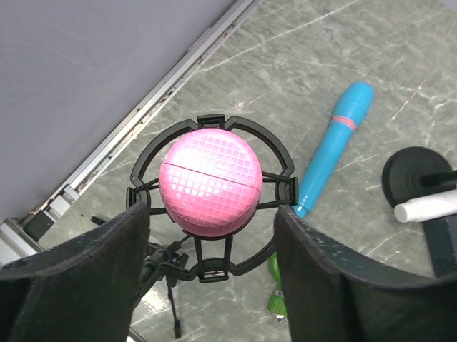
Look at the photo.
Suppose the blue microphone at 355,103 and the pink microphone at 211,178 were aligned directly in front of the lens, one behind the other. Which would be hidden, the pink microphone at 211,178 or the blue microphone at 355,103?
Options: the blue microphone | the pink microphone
the blue microphone

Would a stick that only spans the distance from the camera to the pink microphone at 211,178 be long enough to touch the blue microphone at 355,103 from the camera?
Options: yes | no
no

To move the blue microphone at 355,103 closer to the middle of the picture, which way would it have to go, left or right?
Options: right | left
left

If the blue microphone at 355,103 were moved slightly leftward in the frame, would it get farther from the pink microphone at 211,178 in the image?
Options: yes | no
no

